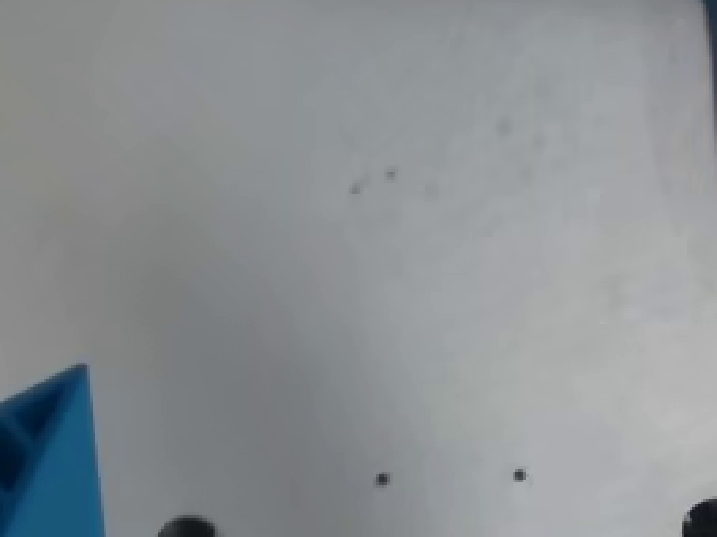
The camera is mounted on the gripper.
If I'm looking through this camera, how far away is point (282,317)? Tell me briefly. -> Looks like 0.42 m.
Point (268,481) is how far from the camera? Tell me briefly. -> Roughly 0.43 m from the viewpoint.
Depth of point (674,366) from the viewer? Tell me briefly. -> 0.42 m or so.
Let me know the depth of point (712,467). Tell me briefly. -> It's about 0.43 m away.
